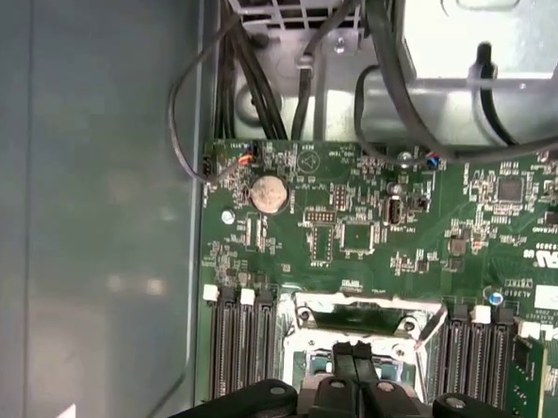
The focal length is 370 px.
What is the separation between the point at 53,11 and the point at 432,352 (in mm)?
215

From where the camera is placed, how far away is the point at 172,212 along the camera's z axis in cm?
18.4

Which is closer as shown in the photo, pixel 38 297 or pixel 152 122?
pixel 38 297

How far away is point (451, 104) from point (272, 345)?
16.5 cm

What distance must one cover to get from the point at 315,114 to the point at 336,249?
79 mm

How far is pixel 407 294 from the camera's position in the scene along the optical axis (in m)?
0.198

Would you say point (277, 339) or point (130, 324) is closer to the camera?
point (130, 324)

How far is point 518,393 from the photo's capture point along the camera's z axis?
176 mm

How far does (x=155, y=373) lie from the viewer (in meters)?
0.172

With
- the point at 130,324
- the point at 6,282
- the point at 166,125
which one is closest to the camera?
the point at 6,282

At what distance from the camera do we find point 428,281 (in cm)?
19.6

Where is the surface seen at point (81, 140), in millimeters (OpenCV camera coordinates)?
(-62, -21, 115)

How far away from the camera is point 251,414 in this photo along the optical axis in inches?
3.69

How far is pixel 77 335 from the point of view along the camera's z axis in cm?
11.7

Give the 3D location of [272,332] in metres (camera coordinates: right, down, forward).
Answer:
(-0.003, 0.070, 0.209)

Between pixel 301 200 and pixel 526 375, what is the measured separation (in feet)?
0.436

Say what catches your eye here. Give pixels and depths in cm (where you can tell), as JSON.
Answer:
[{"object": "cpu cover", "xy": [370, 339]}, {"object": "coin battery", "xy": [269, 193], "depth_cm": 20.1}]

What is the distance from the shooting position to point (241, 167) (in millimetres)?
209
